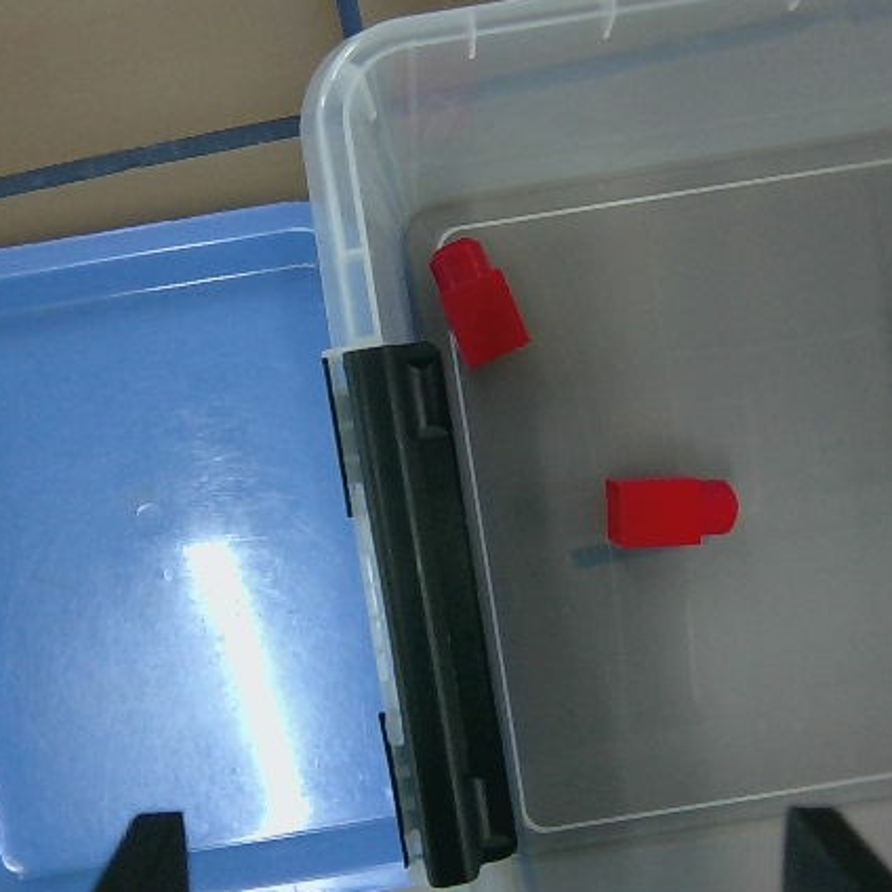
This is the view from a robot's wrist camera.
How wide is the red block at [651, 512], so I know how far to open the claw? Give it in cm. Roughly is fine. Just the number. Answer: 3
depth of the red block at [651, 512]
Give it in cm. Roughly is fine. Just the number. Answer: 46
